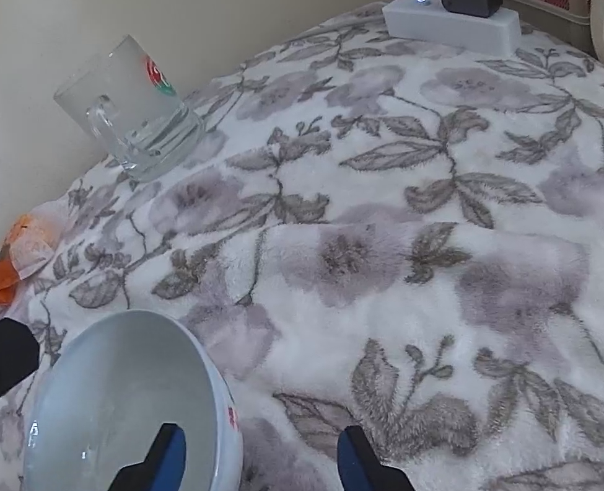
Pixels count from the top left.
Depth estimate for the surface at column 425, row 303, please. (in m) 0.154m
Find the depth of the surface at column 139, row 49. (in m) 0.257m
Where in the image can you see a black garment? The camera can't see the black garment from here.
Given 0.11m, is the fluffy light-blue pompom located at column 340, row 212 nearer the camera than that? I don't see the fluffy light-blue pompom anywhere in the frame.
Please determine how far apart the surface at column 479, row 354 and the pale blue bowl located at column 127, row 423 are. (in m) 0.154m
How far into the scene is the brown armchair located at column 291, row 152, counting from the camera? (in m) I don't see a brown armchair.
